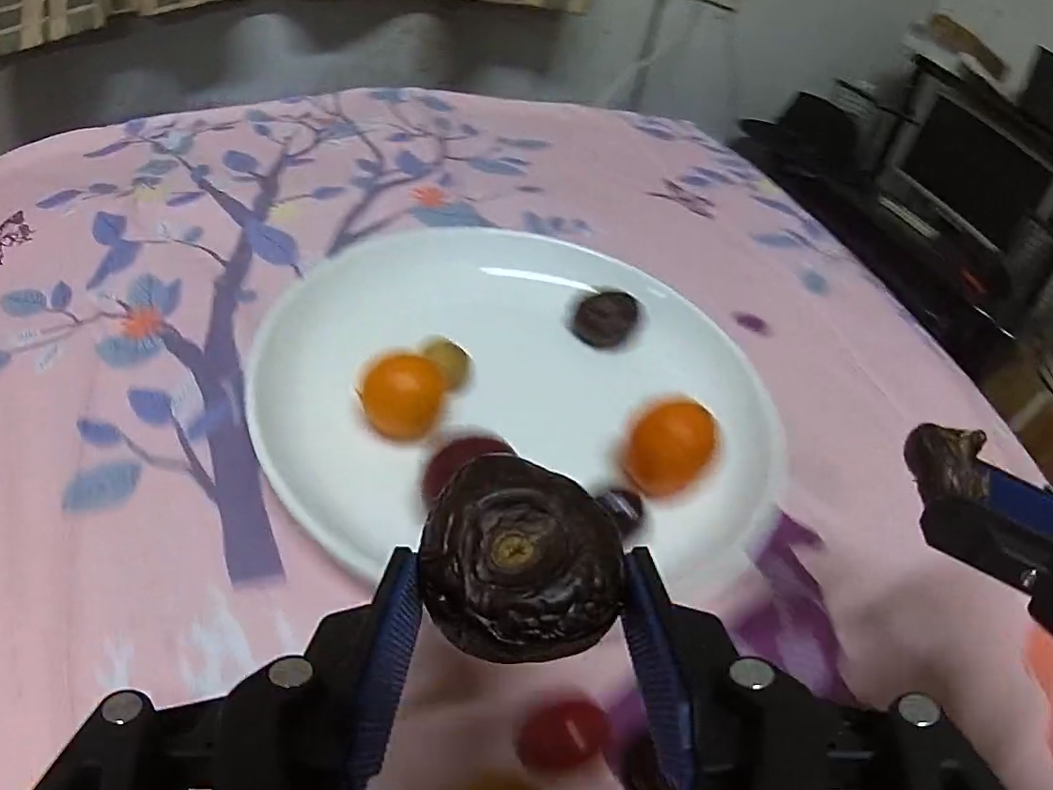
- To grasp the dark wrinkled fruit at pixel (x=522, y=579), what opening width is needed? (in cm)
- Just about 4.2 cm.
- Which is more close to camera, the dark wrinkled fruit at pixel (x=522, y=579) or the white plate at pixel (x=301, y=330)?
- Going with the dark wrinkled fruit.
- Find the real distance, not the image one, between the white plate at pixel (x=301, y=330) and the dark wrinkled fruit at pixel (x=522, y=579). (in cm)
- roughly 20.8 cm
